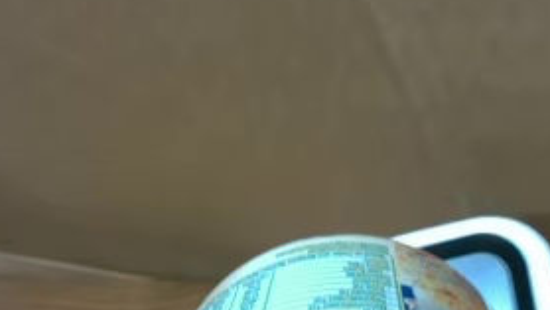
farther item, the spot at (91, 210) vs the spot at (294, 287) = spot at (91, 210)
the spot at (137, 309) depth value (metres) = 0.428
the spot at (505, 95) z distance from camera (metres) = 0.213
range to the spot at (537, 145) (metres) = 0.220
depth difference (the spot at (32, 119) farther than the spot at (58, 8)) (metres) = 0.082
est. distance the spot at (294, 287) to the spot at (32, 119) (metres) = 0.316
3D dist the spot at (505, 95) to the spot at (58, 8) (metres) = 0.190
